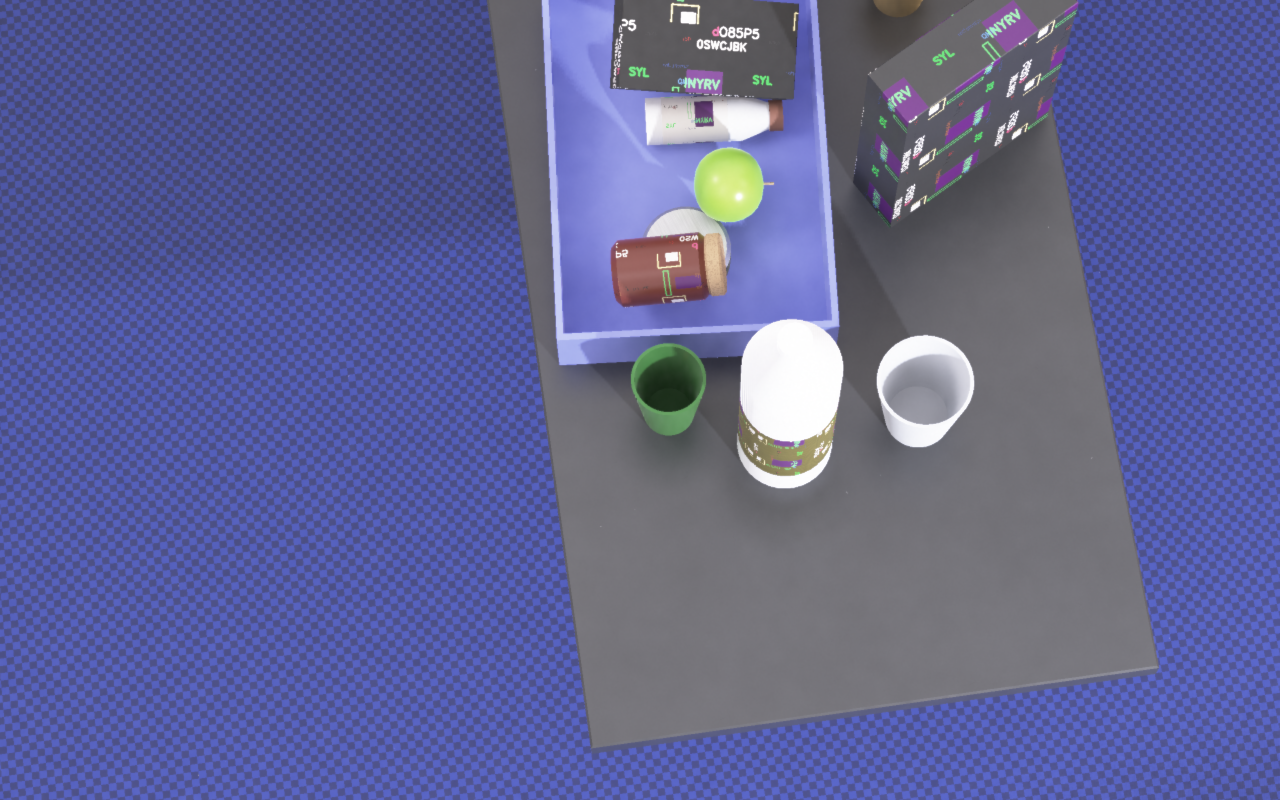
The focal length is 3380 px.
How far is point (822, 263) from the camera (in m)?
3.200
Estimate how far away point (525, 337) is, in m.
3.818
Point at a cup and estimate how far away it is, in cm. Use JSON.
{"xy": [923, 389], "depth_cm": 316.1}
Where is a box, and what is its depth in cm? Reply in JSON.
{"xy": [705, 47], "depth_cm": 315.7}
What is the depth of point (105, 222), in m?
3.864
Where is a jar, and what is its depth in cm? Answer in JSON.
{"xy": [668, 269], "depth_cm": 309.7}
